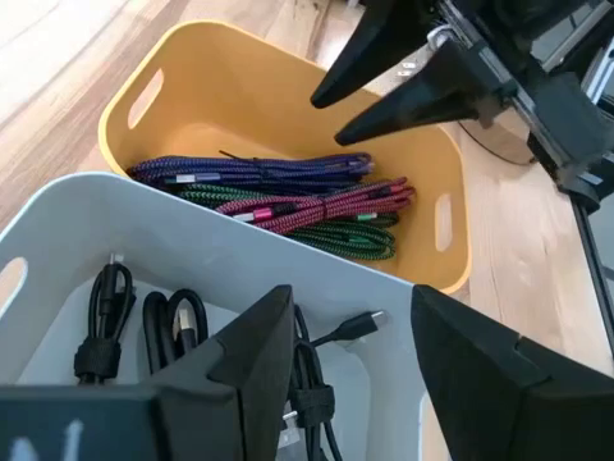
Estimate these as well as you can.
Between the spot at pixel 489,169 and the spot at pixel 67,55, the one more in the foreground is the spot at pixel 67,55.
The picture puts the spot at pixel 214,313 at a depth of 24cm.
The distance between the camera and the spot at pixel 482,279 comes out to 35cm.
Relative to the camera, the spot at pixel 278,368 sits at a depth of 8cm.
